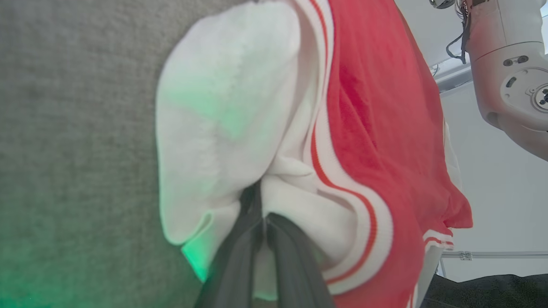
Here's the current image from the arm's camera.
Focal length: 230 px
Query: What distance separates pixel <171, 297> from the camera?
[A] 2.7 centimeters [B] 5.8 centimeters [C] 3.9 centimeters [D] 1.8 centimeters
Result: B
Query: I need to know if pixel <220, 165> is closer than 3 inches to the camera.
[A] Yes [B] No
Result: A
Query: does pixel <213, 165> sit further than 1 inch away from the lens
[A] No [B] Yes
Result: B
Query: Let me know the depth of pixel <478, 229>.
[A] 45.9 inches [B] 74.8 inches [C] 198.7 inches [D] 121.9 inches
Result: A
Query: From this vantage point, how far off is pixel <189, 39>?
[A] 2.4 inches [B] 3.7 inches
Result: A
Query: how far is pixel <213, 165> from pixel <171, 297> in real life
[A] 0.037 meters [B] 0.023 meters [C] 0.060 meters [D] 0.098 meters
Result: A
